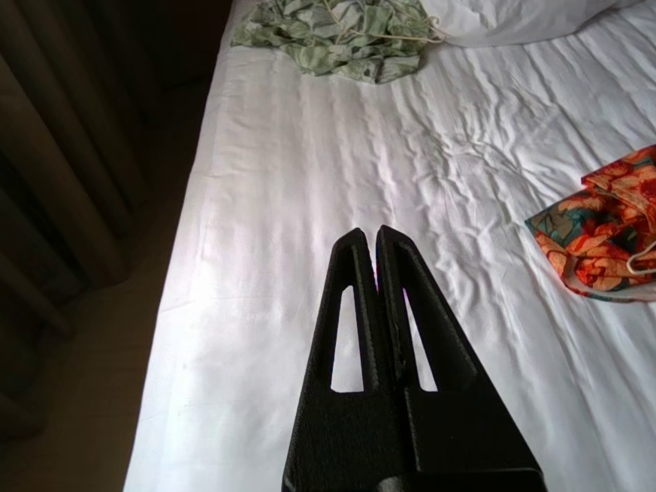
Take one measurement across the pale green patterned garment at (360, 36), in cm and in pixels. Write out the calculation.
True size ~ 47.4 cm
Opposite edges: (233, 36), (431, 36)
Size in pixels = 431 - 233 = 198 px
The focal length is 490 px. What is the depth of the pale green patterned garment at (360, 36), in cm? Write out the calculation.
Depth = focal length * true size / size in pixels = 490 * 47.4 / 198 = 117.3 cm
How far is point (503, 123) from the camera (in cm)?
90.4
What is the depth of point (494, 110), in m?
0.93
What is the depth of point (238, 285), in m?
0.71
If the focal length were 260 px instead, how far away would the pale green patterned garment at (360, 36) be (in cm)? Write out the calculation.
Depth = focal length * true size / size in pixels = 260 * 47.4 / 198 = 62.2 cm
